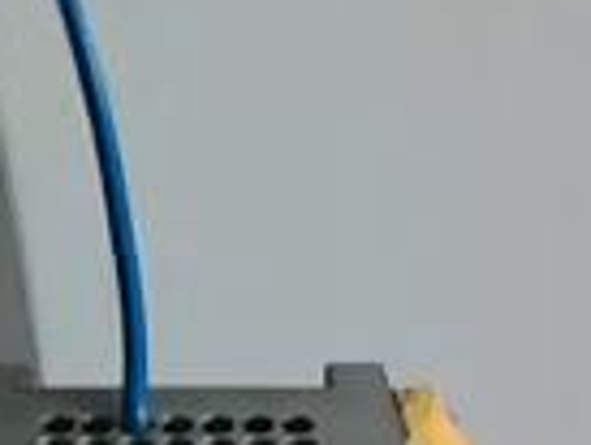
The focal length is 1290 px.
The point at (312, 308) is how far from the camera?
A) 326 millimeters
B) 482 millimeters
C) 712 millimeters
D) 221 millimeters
A
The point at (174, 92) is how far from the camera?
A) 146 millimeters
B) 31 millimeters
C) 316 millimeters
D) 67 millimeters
C
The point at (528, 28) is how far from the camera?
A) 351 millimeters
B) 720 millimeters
A
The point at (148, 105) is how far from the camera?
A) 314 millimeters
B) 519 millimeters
A
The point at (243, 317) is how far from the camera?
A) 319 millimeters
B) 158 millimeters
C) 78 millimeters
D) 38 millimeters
A
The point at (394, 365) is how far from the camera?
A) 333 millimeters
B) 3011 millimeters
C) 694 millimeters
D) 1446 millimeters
A
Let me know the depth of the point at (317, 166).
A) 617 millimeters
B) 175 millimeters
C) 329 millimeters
C
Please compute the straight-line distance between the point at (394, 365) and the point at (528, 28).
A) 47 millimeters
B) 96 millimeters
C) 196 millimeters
B
